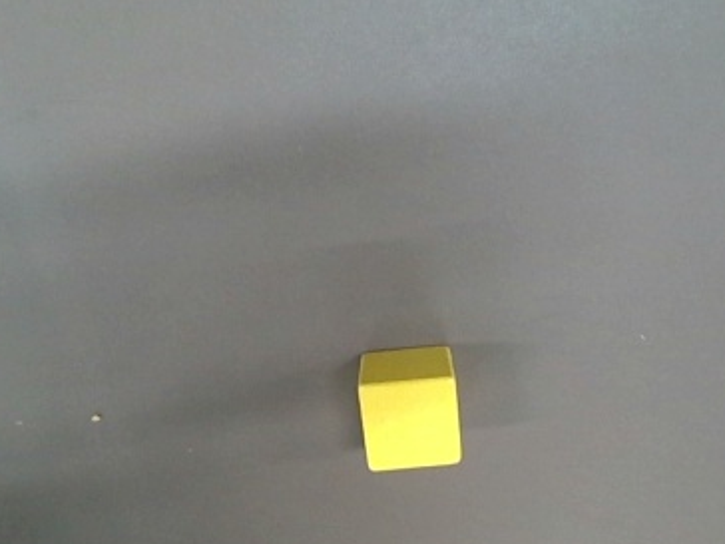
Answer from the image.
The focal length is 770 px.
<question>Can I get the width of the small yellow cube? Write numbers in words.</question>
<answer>five centimetres</answer>
